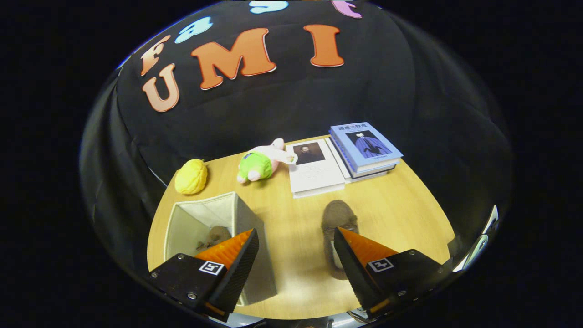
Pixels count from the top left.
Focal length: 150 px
Input: Is it the surface at (305, 64) or the box seen at (191, 222) that's closer to the camera?
[A] the box seen at (191, 222) [B] the surface at (305, 64)
Output: A
Input: How far is the surface at (353, 153) from the box seen at (191, 222)?
[A] 28.6 cm [B] 49.6 cm
Output: B
Input: Which one is deeper in the image, the surface at (365, 267) or the surface at (382, 156)?
[A] the surface at (382, 156) [B] the surface at (365, 267)
Output: A
Input: Where along the depth axis is the surface at (353, 153), counting from the camera?
[A] 40.1 cm [B] 72.6 cm [C] 12.2 cm [D] 22.1 cm
Output: A
Input: Tell me how far into the scene the surface at (257, 140) sits, measured from the camera.
[A] 75.5 cm [B] 36.8 cm [C] 18.0 cm
Output: A
Input: what depth is the surface at (227, 219) at
[A] 129.7 cm [B] 65.6 cm [C] 33.1 cm [D] 16.7 cm
Output: C
Input: How far off is the surface at (257, 140) from the surface at (355, 73)?
[A] 106.6 cm [B] 64.1 cm
Output: B
